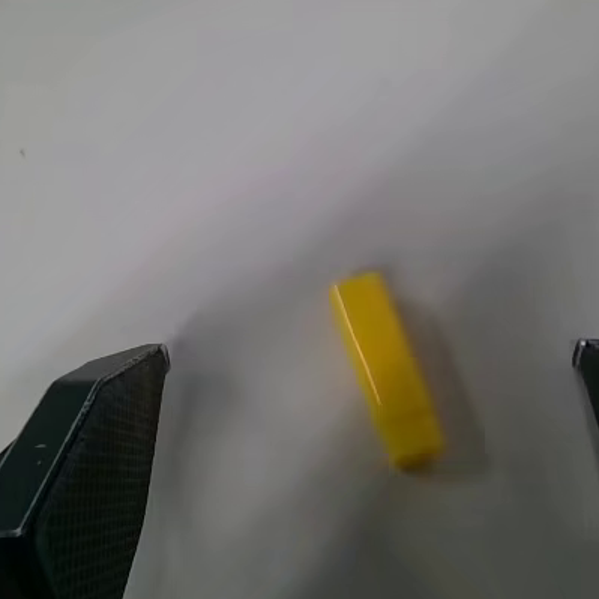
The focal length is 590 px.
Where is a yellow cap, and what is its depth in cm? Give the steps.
Location: (380, 355)
Edges: (353, 278), (422, 464)
Size in the image = sqrt((422 - 353)**2 + (464 - 278)**2) = 198 px
True size ~ 3.5 cm
Distance from the camera = focal length * true size / size in the image = 590 * 3.5 / 198 = 10.4 cm
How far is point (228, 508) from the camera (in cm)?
10.0
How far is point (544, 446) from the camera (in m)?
0.102
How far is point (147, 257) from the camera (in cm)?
12.4
